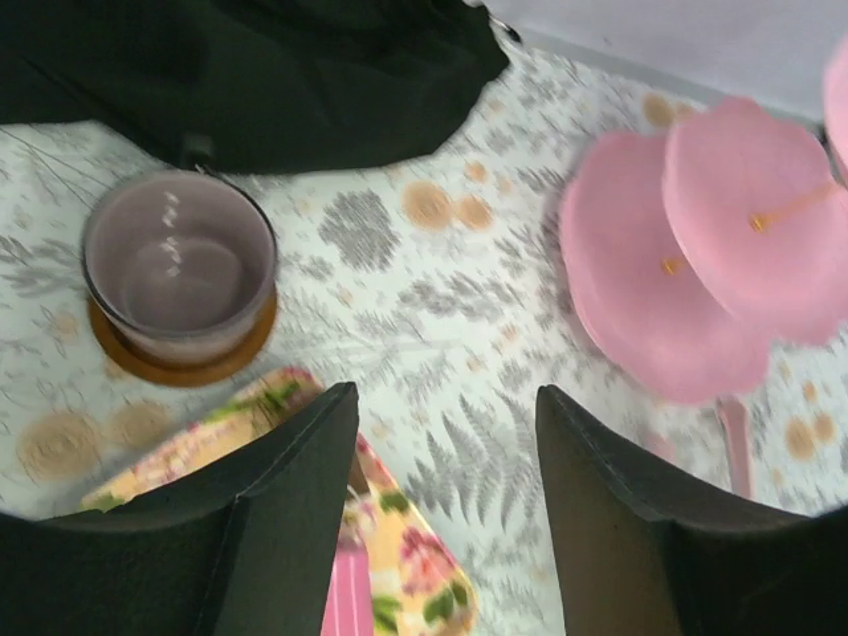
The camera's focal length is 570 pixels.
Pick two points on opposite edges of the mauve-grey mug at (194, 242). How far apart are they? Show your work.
Actual span ≈ 9.1 cm
Endpoints: (120, 330), (240, 189)
Span in the image = √((240 - 120)² + (330 - 189)²) = 185 px
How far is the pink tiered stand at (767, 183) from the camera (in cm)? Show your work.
Actual span ≈ 19.5 cm
Endpoints: (733, 98), (830, 339)
Span in the image = √((830 - 733)² + (339 - 98)²) = 260 px
Depth = focal length · actual span / span in the image = 570 · 19.5 / 260 = 42.8 cm
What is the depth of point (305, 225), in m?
0.41
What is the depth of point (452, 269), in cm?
44.4
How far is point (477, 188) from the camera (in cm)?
47.1
